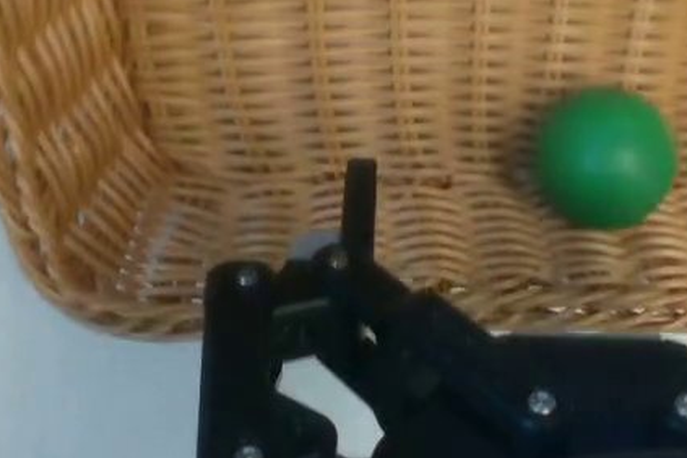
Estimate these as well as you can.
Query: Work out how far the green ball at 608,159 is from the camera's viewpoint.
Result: 305 millimetres
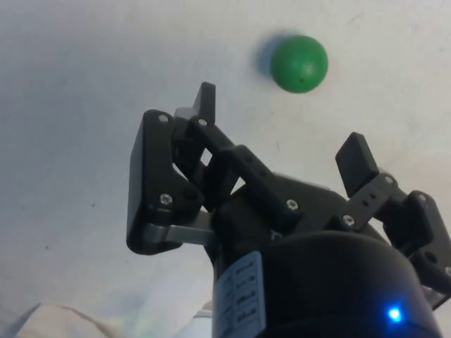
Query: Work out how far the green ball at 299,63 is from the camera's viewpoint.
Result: 319 millimetres
